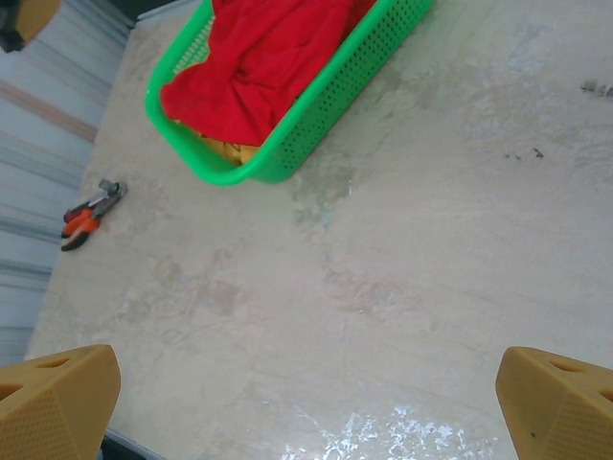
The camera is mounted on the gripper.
find the forward offset of the orange-yellow cloth at (x=226, y=149) from the fingertips along the tool axis
I need it in millimeters. Leave out the unit. -> 368
Should the hand be moved left or right to match up with the orange-yellow cloth at (x=226, y=149)? -> left
